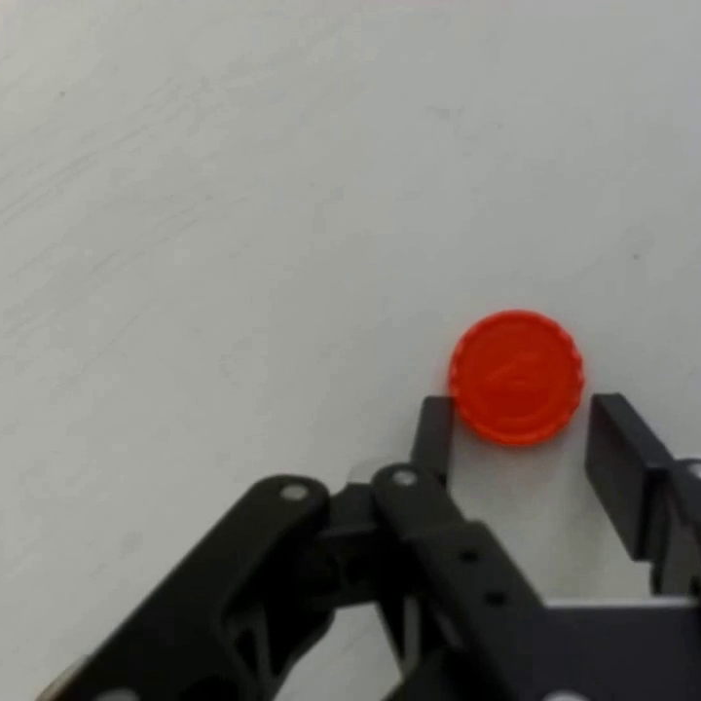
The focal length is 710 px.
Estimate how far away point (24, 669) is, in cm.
16.7
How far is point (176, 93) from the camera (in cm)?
16.5
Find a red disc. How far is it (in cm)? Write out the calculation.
Location: (515, 368)
Edges: (449, 377), (583, 377)
Apparent span = 583 - 449 = 134 px
True span ~ 3.1 cm
Depth = focal length * true span / apparent span = 710 * 3.1 / 134 = 16.4 cm
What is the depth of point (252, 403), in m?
0.168
